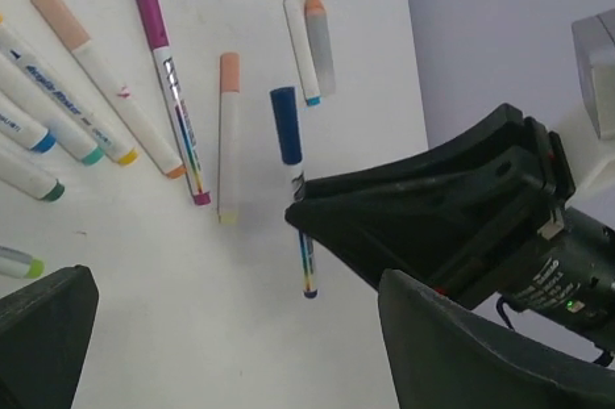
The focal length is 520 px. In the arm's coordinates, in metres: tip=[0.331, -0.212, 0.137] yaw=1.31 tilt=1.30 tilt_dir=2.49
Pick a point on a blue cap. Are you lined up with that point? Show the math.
Blue cap: at (285, 104)
Spot straight below the gripper: (4, 291)
Gap right in the picture: about 0.081 m
Gap up in the picture: about 0.092 m
Picture right, in the arm's axes = (cos(yaw), sin(yaw)) = (cos(1.31), sin(1.31)) = (0.258, 0.966)
Picture up, in the arm's axes = (-sin(yaw), cos(yaw)) = (-0.966, 0.258)
Move = gap right * picture right + gap up * picture up = 0.081 * (0.258, 0.966) + 0.092 * (-0.966, 0.258) = (-0.068, 0.102) m
Target = tip + move = (0.331, -0.212) + (-0.068, 0.102) = (0.263, -0.110) m
Length of the move = sqrt((-0.068)^2 + 0.102^2) = 0.123 m
Lined up (within 0.02 m)? 0.123 >= 0.02, so no
